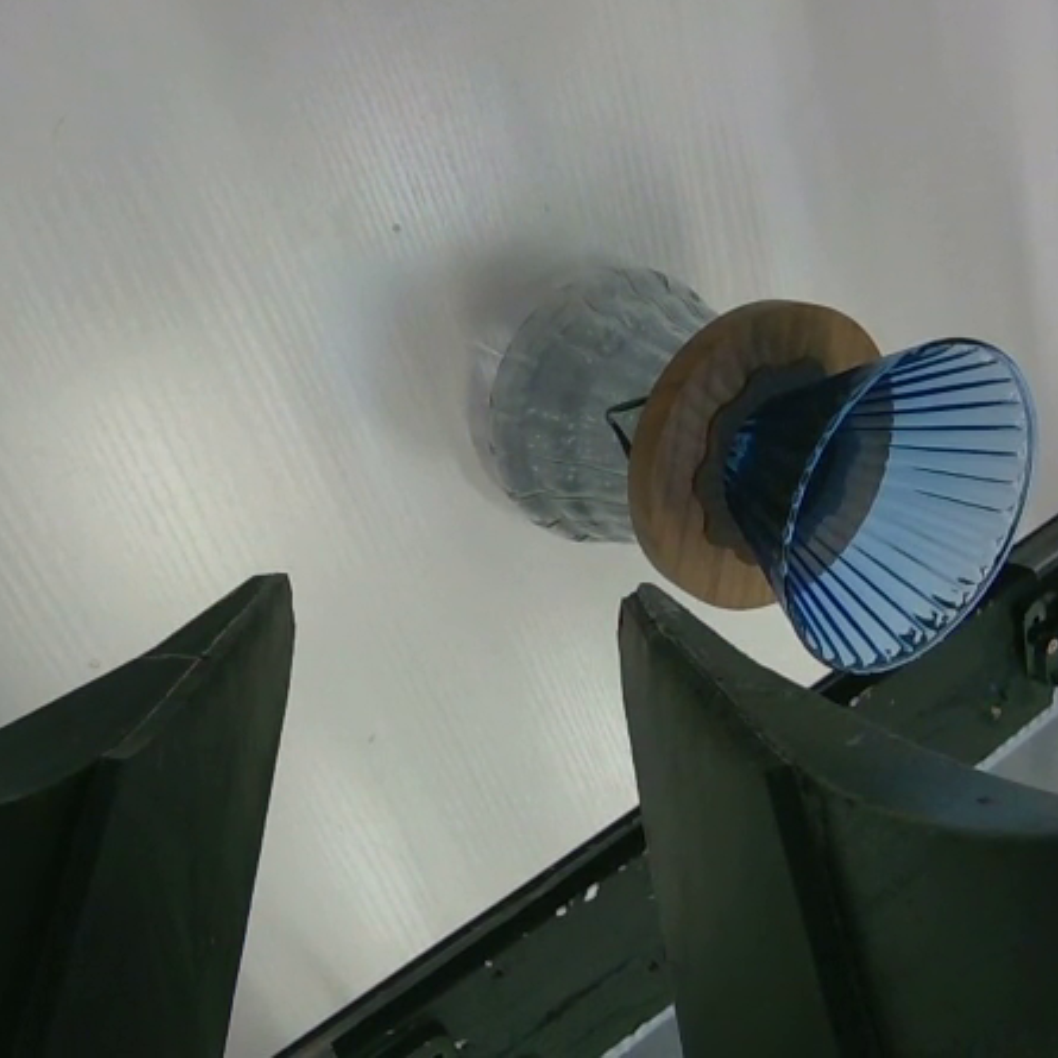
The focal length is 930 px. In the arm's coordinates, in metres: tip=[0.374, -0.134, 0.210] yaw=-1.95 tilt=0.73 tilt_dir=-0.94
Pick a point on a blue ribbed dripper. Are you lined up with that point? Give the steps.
Blue ribbed dripper: at (873, 481)
Spot straight below the gripper: (216, 409)
Gap right in the image ~ 0.188 m
Gap up in the image ~ -0.021 m
Image right, in the arm's axes = (cos(yaw), sin(yaw)) = (cos(-1.95), sin(-1.95)) = (-0.370, -0.929)
Image up, in the arm's axes = (-sin(yaw), cos(yaw)) = (0.929, -0.370)
Move = gap right * image right + gap up * image up = 0.188 * (-0.370, -0.929) + (-0.021) * (0.929, -0.370) = (-0.089, -0.167) m
Goal = tip + move = (0.374, -0.134) + (-0.089, -0.167) = (0.285, -0.301) m
Length of the move = sqrt((-0.089)**2 + (-0.167)**2) = 0.189 m
Lined up (within 0.02 m)? 0.189 >= 0.02, so no
